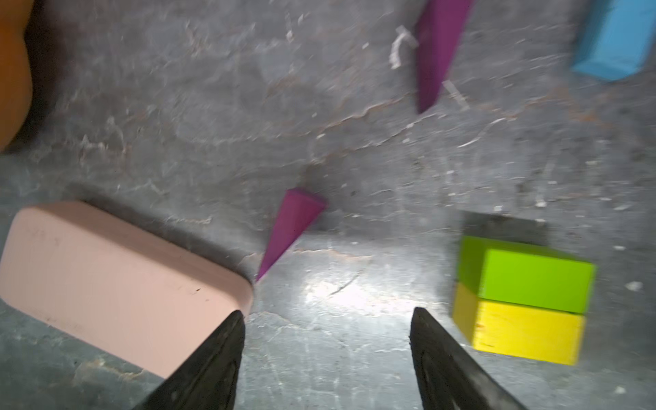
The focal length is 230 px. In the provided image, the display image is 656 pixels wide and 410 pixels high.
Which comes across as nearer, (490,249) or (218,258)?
(490,249)

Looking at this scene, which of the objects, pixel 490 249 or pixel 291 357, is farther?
pixel 291 357

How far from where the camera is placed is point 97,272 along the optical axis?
145 millimetres

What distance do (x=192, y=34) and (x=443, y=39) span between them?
0.547ft

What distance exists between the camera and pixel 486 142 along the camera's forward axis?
156mm

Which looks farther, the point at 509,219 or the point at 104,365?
the point at 104,365

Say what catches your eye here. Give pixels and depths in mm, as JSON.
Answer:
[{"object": "rounded slab", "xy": [116, 280], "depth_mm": 145}]

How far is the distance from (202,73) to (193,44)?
20 mm

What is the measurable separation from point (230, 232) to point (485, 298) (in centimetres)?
17.1

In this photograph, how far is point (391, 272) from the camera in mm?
165

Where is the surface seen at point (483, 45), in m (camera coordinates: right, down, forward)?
(0.105, -0.094, 0.152)

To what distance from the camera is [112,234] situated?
5.92 inches

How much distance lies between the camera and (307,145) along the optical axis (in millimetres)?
163

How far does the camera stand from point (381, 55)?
0.156m

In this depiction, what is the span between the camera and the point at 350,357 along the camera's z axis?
0.560 feet

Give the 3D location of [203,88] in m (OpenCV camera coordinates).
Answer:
(-0.089, -0.073, 0.164)

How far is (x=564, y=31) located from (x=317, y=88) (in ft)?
0.543

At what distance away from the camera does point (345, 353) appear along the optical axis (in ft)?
0.561
